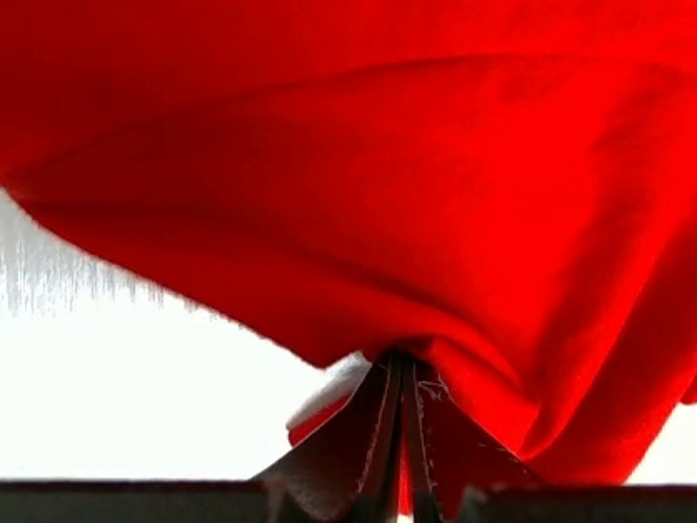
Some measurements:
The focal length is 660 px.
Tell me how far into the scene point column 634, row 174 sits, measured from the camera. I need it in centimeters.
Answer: The camera is separated from point column 634, row 174 by 13.9 cm.
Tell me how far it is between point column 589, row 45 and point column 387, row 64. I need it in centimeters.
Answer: The distance of point column 589, row 45 from point column 387, row 64 is about 4.2 cm.
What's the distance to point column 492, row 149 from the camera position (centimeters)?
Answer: The estimated depth of point column 492, row 149 from the camera is 12.7 cm.
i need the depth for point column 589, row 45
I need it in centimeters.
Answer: Point column 589, row 45 lies at roughly 12.3 cm from the camera.
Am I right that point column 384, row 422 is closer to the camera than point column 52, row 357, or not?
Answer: yes
